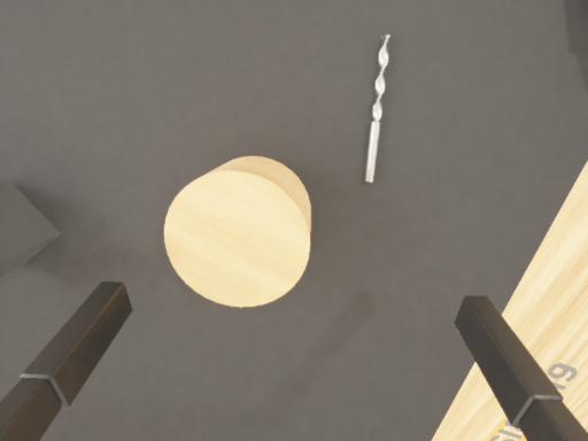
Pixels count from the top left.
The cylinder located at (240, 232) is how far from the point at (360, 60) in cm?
~7.8cm

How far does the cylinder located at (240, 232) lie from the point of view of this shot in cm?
~10.2cm

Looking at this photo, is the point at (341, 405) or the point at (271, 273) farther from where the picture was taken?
The point at (341, 405)

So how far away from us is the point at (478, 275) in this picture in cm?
~14.1cm

